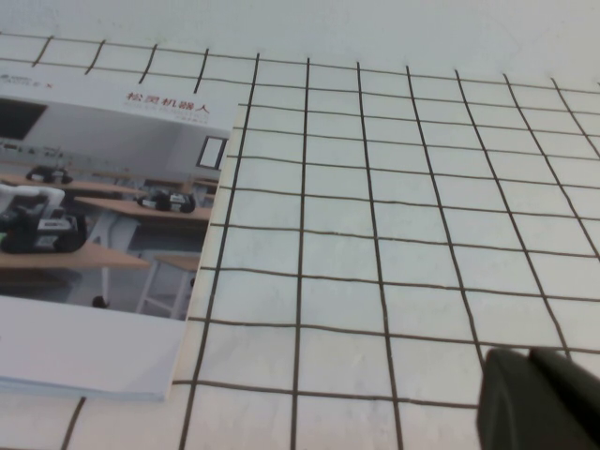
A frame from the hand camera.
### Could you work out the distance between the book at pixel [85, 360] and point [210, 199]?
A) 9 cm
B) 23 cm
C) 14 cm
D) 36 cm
C

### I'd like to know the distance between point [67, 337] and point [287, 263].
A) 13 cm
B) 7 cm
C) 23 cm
A

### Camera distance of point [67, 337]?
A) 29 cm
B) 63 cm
A

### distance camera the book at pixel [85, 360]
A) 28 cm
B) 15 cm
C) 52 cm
A

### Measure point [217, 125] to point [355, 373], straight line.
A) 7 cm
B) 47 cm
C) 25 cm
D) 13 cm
C

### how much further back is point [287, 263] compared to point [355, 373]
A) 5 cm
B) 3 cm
A

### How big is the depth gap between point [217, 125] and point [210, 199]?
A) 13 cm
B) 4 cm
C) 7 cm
C

